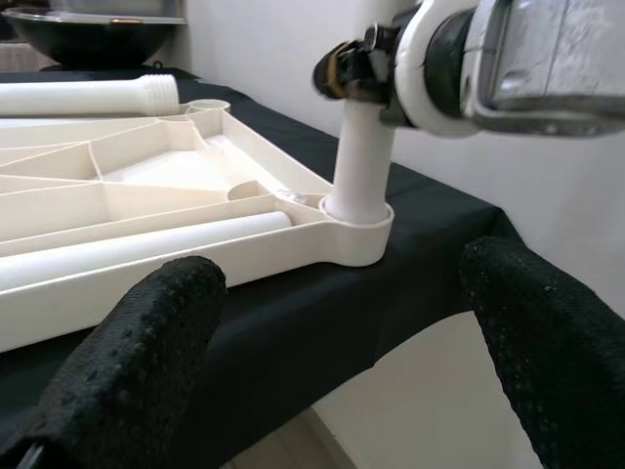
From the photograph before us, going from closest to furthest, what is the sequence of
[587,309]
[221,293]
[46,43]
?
[587,309]
[221,293]
[46,43]

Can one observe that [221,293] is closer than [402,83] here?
Yes

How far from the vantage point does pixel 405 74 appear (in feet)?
0.63

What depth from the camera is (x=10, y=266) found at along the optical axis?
7.73 inches

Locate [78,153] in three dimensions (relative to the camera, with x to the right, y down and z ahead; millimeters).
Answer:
(-216, -73, 355)

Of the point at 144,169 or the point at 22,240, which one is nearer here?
the point at 22,240

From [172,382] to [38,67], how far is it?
1.34 meters

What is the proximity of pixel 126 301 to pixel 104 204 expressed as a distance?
247 mm

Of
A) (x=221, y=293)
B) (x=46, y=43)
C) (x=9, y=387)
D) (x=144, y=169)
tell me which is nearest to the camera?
(x=221, y=293)

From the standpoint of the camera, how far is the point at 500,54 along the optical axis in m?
0.14

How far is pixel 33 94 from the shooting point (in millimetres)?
413

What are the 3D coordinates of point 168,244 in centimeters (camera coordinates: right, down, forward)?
(-8.6, 0.6, 22.7)

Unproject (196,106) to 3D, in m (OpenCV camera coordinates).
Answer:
(-0.152, -0.161, 0.494)

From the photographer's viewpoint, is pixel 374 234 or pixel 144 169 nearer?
pixel 374 234

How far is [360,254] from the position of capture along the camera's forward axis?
0.29m

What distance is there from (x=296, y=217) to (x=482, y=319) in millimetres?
213

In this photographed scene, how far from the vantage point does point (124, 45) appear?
88.9cm

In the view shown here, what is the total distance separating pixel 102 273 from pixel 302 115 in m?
0.55

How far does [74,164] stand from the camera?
1.151 feet

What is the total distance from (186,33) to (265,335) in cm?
96.0

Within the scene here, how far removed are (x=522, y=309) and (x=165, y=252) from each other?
0.638ft

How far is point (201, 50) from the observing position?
92.5 centimetres

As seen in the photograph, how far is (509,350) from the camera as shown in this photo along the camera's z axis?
0.08m
